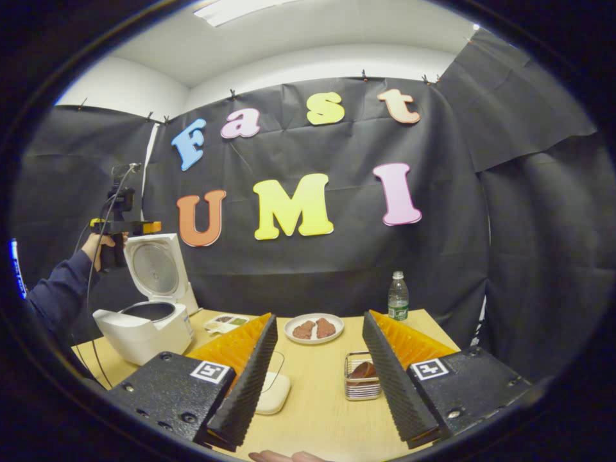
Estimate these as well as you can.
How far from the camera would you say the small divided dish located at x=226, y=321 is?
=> approx. 70.0 centimetres
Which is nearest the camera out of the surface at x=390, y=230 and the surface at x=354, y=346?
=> the surface at x=354, y=346
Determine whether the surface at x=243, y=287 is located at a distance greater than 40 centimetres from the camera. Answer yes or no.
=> yes
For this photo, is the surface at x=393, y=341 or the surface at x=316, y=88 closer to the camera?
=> the surface at x=393, y=341
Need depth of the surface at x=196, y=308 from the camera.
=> approx. 82.2 centimetres
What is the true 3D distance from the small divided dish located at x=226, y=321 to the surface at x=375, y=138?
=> approx. 112.4 centimetres
